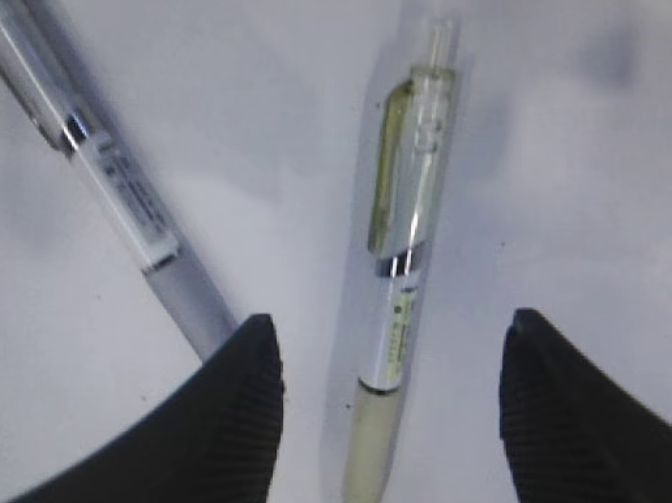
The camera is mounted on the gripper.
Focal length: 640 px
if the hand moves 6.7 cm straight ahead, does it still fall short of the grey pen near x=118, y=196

no

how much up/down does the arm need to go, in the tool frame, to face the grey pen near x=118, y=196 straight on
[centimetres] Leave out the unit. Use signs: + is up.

+0.6

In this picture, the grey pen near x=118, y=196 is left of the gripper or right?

left

